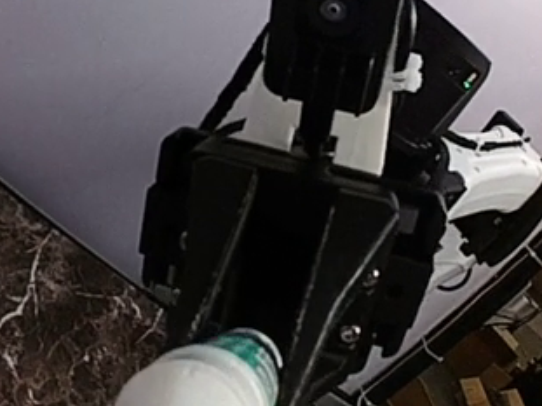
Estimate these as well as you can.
the spot at pixel x=168, y=257-the spot at pixel x=483, y=199 closer to camera: the spot at pixel x=168, y=257
the spot at pixel x=42, y=267 or the spot at pixel x=460, y=366 in front: the spot at pixel x=42, y=267
the spot at pixel x=523, y=215 depth: 487 mm
estimated depth of the spot at pixel x=382, y=279: 204 mm
spatial distance the spot at pixel x=42, y=267 to the spot at pixel x=382, y=279: 520 mm
the spot at pixel x=460, y=366 to the spot at pixel x=169, y=30 straight line: 3602 mm
